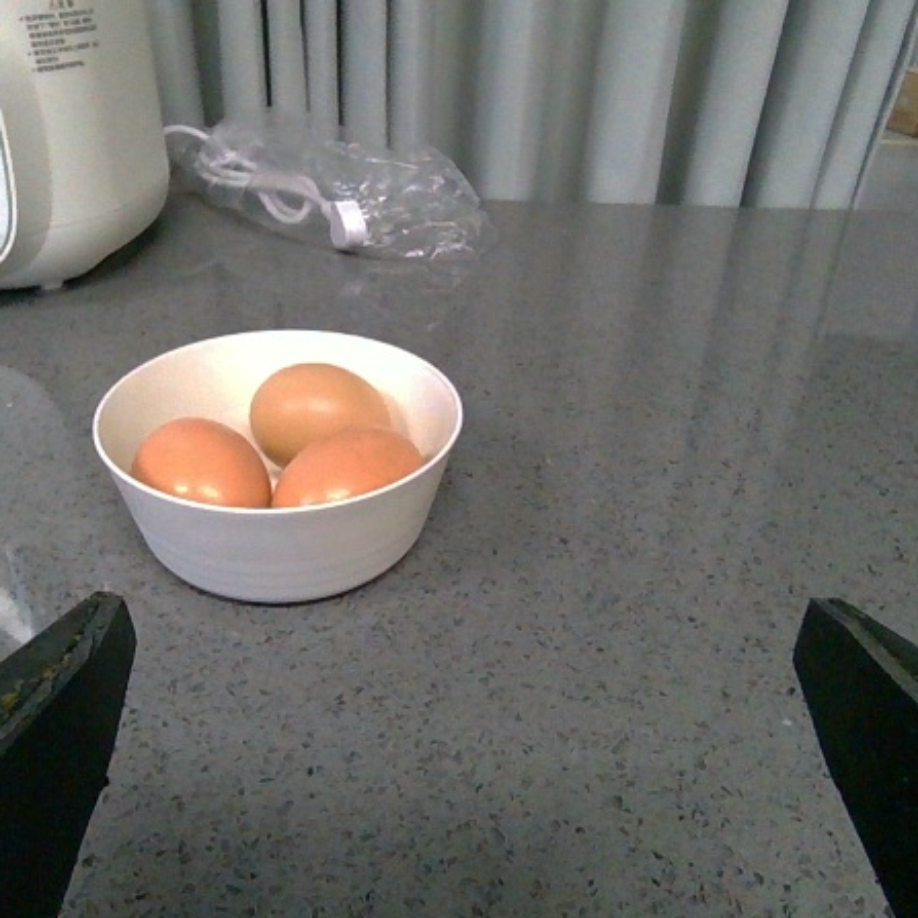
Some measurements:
From the viewpoint of this photo, the orange-brown egg at (202, 461) is 25 centimeters away.
Taken left-right from the claw, the orange-brown egg at (202, 461) is located 6 centimeters to the left.
